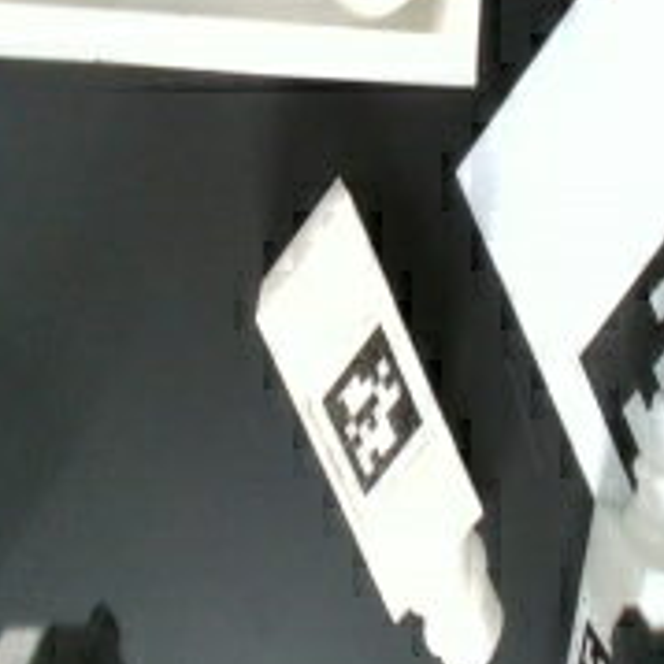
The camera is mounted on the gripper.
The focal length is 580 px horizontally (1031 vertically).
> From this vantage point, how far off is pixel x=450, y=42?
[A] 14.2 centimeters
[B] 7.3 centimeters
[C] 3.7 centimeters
A
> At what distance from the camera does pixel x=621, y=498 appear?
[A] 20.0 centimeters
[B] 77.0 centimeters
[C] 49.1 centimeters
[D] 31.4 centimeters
A
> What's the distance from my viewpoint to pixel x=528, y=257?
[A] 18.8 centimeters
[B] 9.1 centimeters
A
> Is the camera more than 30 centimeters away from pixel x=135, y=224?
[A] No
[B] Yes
A
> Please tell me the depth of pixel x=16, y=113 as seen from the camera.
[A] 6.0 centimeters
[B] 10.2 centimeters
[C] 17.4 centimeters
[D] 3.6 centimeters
C
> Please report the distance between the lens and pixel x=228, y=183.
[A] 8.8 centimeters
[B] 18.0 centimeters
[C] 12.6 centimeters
B
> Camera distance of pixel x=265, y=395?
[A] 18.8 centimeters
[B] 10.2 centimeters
A
